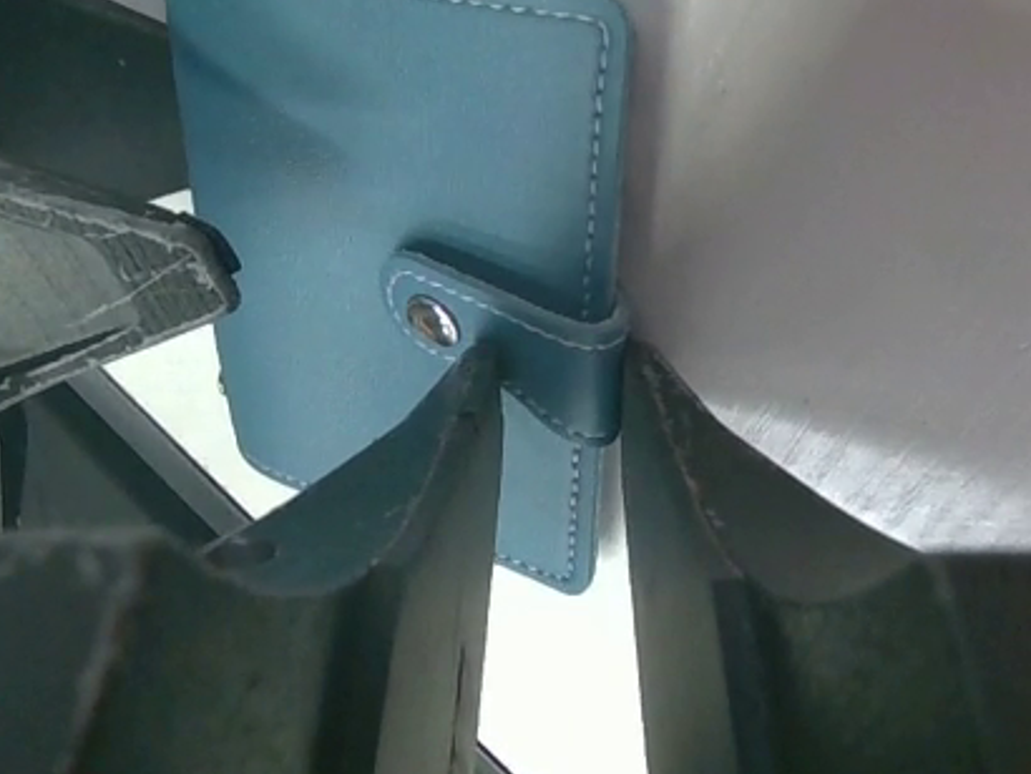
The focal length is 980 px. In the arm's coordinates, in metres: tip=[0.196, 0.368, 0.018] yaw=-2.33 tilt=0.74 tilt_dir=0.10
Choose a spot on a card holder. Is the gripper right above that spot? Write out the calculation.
Card holder: at (403, 121)
Going straight down, the gripper lands at: (562, 362)
Error right in the picture ≈ -0.020 m
Error up in the picture ≈ 0.037 m
Picture right, in the arm's axes = (cos(yaw), sin(yaw)) = (cos(-2.33), sin(-2.33)) = (-0.688, -0.725)
Picture up, in the arm's axes = (-sin(yaw), cos(yaw)) = (0.725, -0.688)
Move = error right × picture right + error up × picture up = -0.020 × (-0.688, -0.725) + 0.037 × (0.725, -0.688) = (0.041, -0.011) m
Goal = tip + move = (0.196, 0.368) + (0.041, -0.011) = (0.237, 0.357) m
Length of the move = √(0.041² + (-0.011)²) = 0.042 m
Lined up (within 0.02 m)? 0.042 ≥ 0.02, so no
